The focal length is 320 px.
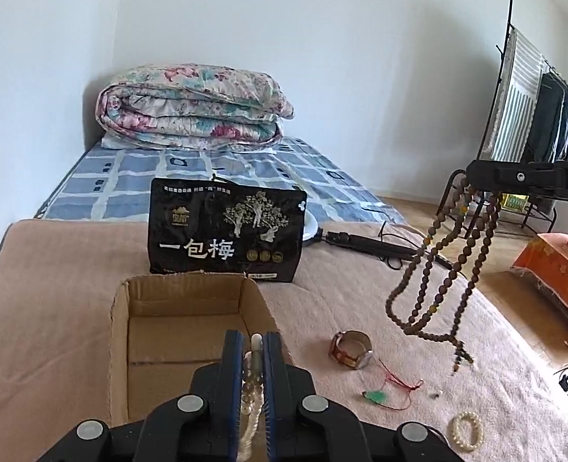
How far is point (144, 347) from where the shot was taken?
33.8 cm

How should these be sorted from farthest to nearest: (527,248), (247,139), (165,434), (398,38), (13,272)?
(398,38)
(527,248)
(247,139)
(13,272)
(165,434)

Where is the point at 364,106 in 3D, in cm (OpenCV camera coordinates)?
(49.8, -75.1, 182.1)

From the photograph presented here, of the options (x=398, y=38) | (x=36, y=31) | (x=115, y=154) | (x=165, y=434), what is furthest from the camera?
(x=398, y=38)

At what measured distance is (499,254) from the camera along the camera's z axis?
181.9 cm

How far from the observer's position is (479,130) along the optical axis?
214.2cm

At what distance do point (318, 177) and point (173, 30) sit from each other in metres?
1.025

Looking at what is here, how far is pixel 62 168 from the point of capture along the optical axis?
2.530ft

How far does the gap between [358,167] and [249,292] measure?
1.760 meters

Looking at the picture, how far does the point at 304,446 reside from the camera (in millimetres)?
66

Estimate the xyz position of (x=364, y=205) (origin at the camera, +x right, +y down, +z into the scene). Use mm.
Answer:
(253, -82, 992)

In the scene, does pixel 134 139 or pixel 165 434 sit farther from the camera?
pixel 134 139

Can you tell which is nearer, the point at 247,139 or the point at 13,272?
the point at 13,272

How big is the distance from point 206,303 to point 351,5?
1800mm

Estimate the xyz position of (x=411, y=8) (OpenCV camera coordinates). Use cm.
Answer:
(82.4, -139.3, 155.3)

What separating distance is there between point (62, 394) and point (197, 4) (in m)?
1.648

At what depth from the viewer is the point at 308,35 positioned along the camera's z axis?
1.514 m

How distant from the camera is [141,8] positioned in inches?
46.36

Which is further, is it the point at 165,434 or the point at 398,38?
the point at 398,38

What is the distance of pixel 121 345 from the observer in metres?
0.304

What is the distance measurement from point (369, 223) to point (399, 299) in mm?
303

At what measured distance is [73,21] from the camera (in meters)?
0.621

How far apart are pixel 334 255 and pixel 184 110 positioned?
0.802 metres
